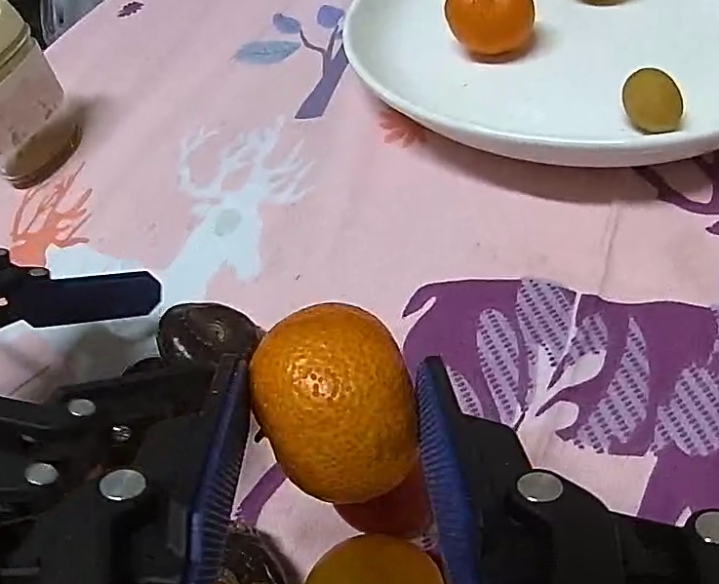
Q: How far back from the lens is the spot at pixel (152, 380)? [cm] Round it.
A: 16 cm
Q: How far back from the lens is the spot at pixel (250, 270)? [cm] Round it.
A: 25 cm
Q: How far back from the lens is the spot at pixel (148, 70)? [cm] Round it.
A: 40 cm
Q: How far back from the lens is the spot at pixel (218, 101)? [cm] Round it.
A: 34 cm
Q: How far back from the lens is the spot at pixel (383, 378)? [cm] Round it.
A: 12 cm
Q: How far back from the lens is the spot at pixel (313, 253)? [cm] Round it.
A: 25 cm
